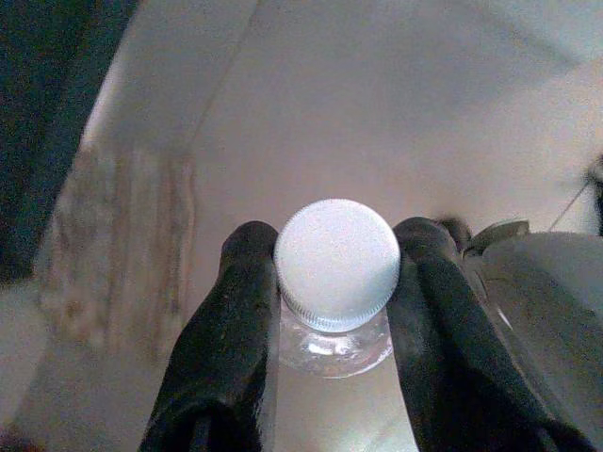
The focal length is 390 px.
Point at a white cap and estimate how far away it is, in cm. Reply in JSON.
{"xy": [337, 250], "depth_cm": 8.5}
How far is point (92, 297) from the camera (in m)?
0.728
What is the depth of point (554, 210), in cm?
59.4
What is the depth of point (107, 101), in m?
0.678
